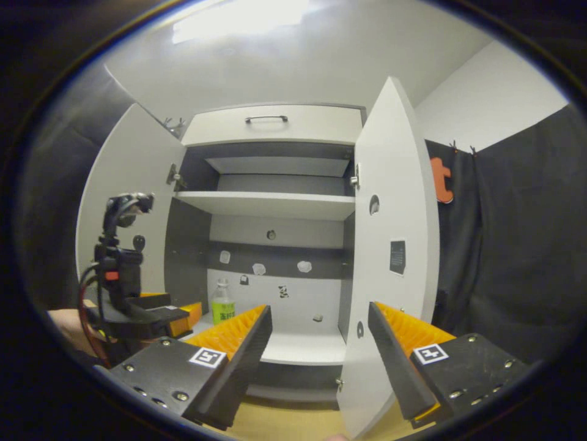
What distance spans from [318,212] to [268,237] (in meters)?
0.234

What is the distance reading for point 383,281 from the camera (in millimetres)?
235

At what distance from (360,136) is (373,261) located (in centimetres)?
32.2

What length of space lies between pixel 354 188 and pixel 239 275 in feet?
1.754

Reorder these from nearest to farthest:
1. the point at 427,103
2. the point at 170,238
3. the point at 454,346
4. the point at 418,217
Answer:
1. the point at 454,346
2. the point at 418,217
3. the point at 170,238
4. the point at 427,103

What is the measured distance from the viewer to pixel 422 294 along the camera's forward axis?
0.448 ft

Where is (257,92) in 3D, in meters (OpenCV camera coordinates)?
(-0.467, -1.626, 1.757)

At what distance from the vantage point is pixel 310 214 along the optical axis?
610 mm

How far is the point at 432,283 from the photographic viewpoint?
0.135m

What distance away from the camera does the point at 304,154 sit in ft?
1.802

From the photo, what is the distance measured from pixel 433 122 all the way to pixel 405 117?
6.128 ft

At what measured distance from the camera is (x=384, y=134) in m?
0.255

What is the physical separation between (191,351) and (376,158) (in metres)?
0.353

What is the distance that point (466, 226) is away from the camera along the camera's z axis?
0.729 meters

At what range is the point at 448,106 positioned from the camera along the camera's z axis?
1.054 m

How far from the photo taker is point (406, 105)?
18.1 centimetres

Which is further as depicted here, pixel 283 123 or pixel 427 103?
pixel 427 103

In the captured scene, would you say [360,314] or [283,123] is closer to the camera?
[360,314]

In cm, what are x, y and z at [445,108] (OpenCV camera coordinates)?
(133.3, -119.8, 110.2)

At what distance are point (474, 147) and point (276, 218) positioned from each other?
1377 mm

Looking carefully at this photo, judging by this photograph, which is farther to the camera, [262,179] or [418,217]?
[262,179]

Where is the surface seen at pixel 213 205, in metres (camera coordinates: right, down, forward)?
(-0.247, -0.053, 0.569)

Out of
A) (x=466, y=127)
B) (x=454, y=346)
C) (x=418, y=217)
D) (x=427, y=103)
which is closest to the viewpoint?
(x=454, y=346)
